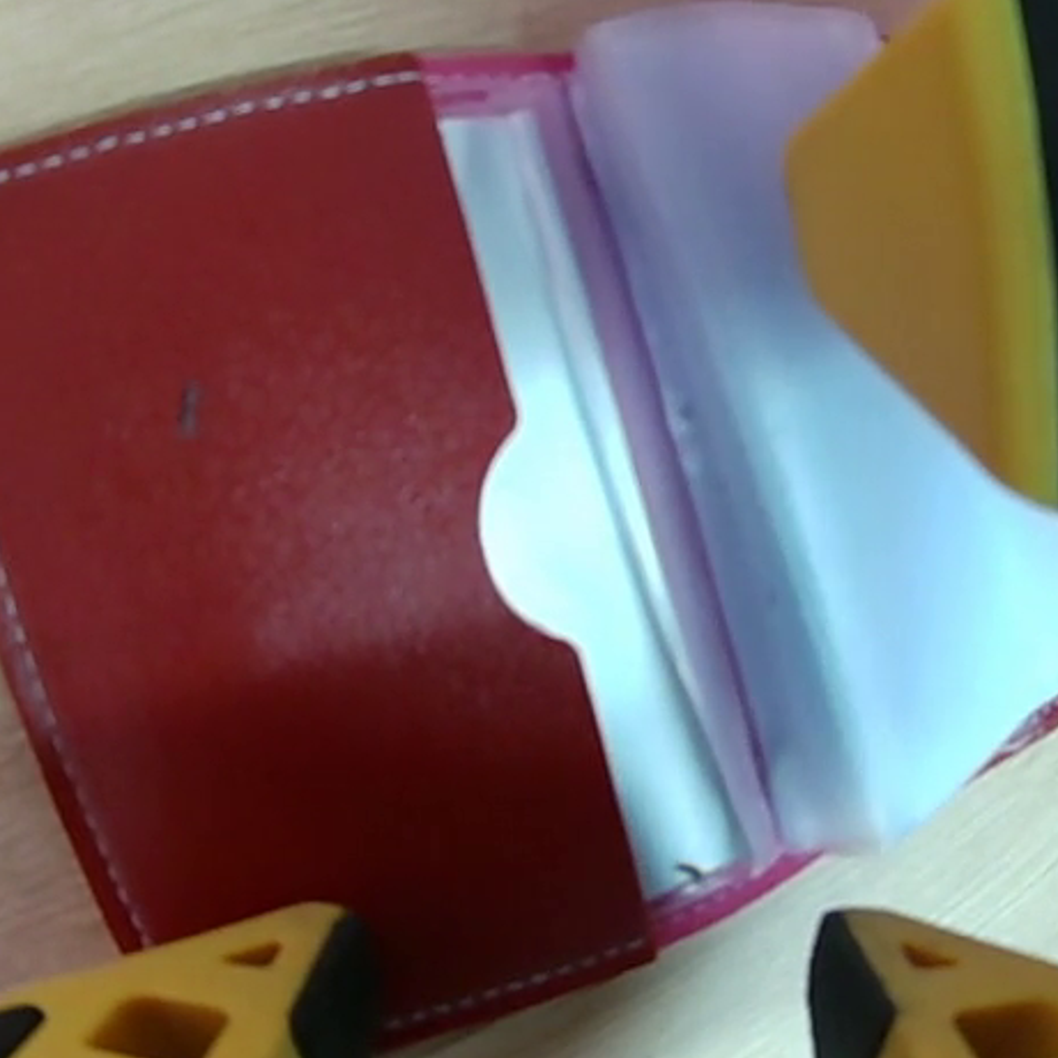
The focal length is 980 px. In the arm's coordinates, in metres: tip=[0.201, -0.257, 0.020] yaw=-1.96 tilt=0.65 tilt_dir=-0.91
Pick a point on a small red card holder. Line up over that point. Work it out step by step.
Small red card holder: at (212, 373)
Going straight down, the gripper lands at: (563, 915)
Gap right in the picture ≈ -0.037 m
Gap up in the picture ≈ 0.057 m
Picture right, in the arm's axes = (cos(yaw), sin(yaw)) = (cos(-1.96), sin(-1.96)) = (-0.379, -0.925)
Picture up, in the arm's axes = (-sin(yaw), cos(yaw)) = (0.925, -0.379)
Move = gap right × picture right + gap up × picture up = -0.037 × (-0.379, -0.925) + 0.057 × (0.925, -0.379) = (0.067, 0.013) m
New position = tip + move = (0.201, -0.257) + (0.067, 0.013) = (0.268, -0.244) m
Distance to move = √(0.067² + 0.013²) = 0.068 m
Lined up before the move (within 0.02 m)? 0.068 ≥ 0.02, so no
